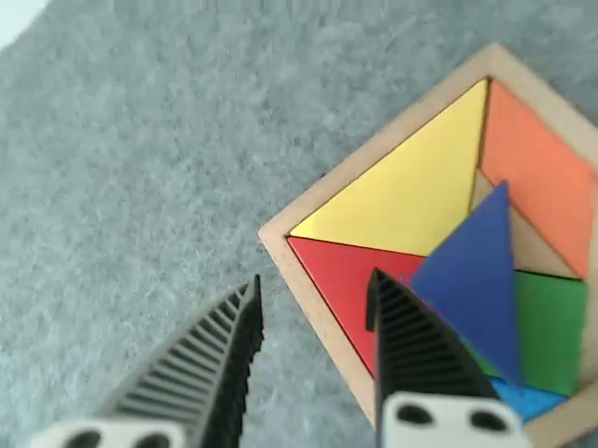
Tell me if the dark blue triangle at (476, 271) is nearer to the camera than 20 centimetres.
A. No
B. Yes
B.

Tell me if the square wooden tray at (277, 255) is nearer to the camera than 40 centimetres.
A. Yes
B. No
A.

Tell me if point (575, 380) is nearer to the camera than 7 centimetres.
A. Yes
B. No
B.

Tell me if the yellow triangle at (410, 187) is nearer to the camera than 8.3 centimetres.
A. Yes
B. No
B.

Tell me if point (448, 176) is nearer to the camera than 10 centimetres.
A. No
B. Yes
A.

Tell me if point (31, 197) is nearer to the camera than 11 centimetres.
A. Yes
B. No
B.

